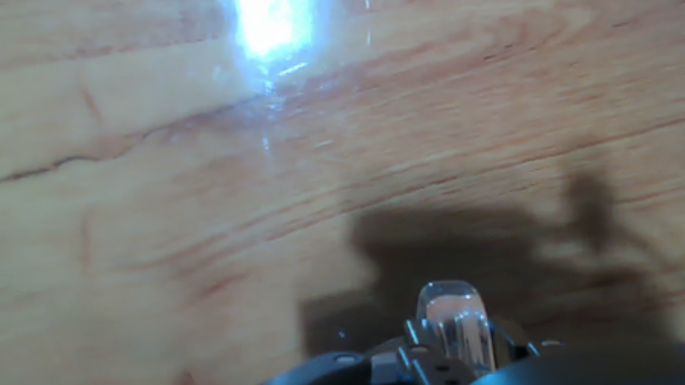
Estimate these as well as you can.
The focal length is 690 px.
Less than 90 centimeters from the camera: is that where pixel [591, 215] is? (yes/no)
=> yes
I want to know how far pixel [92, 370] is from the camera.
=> 39.0 centimeters
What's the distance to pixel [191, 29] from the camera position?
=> 36.9 centimeters
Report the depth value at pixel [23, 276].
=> 38.1 centimeters
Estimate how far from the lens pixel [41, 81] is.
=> 36.8 centimeters
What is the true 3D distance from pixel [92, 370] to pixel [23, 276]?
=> 6.5 centimeters
